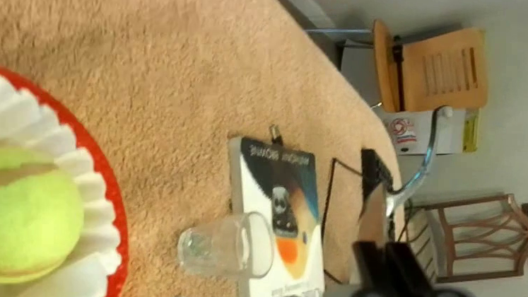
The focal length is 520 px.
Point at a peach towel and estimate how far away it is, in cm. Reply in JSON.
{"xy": [174, 98], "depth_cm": 41.5}
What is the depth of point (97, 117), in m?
0.34
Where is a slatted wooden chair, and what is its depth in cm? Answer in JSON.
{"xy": [450, 69], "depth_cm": 264.1}
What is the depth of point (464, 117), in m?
2.70
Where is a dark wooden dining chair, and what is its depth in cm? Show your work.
Position in the image: (526, 236)
Opposite edges: (467, 200), (475, 280)
Apparent size = √((475 − 467)² + (280 − 200)²) = 80 px
True size ≈ 42.0 cm
Depth = focal length × true size ÷ apparent size = 520 × 42.0 ÷ 80 = 273.0 cm
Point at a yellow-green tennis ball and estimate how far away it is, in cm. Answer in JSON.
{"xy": [18, 221], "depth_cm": 21.8}
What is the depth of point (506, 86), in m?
2.61
